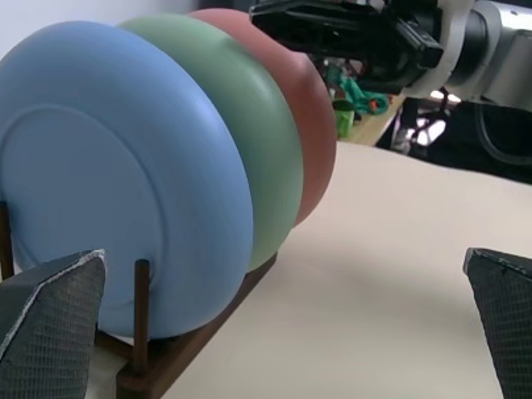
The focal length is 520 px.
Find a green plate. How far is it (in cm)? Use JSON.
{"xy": [236, 82], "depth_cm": 26.1}
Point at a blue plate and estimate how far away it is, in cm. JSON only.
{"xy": [108, 153], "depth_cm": 23.7}
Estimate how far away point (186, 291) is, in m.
0.252
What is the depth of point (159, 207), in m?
0.237
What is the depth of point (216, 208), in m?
0.236
